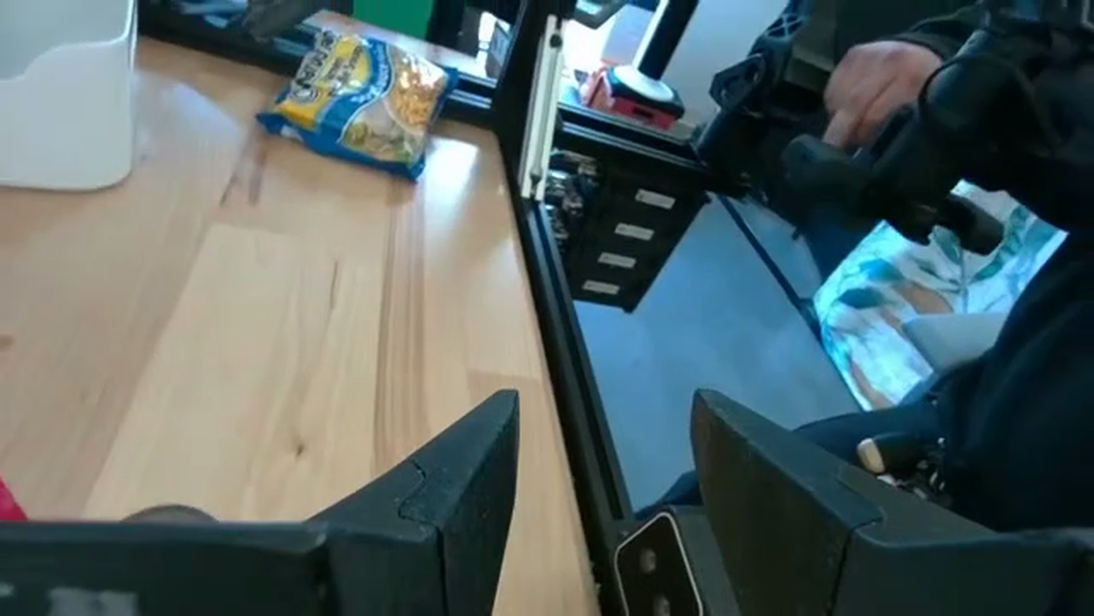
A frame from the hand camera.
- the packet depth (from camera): 396 millimeters
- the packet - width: 100 millimeters
